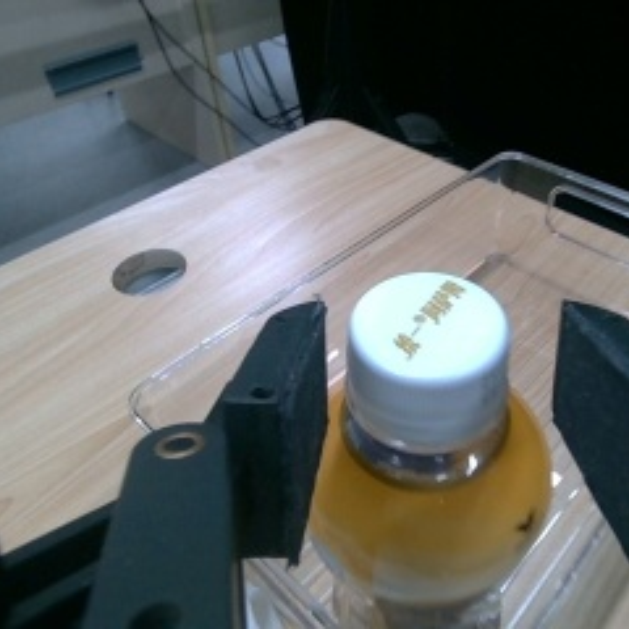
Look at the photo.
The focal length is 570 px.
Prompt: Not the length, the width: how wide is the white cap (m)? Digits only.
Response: 0.025

